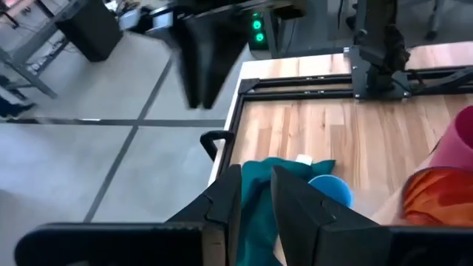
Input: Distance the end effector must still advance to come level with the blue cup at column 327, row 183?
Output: About 27.7 cm, forward only.
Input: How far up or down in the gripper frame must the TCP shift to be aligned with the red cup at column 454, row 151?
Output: The up/down offset of the red cup at column 454, row 151 from the tool axis, in the tool frame, is 4.3 cm down.
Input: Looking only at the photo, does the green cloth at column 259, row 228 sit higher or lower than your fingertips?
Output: The green cloth at column 259, row 228 is lower in the photo.
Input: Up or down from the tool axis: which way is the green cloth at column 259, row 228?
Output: Shift down.
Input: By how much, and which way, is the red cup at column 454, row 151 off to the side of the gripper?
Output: Looks like 21.2 cm right.
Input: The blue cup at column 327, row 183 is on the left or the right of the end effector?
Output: Right.
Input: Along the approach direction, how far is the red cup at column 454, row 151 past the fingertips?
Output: Roughly 12.8 cm ahead of the tips.
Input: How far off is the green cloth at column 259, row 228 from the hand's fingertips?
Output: I'd put it at 38.8 cm.
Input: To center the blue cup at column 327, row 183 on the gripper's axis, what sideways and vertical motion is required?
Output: The gripper should go 15.0 cm right and 17.2 cm down.
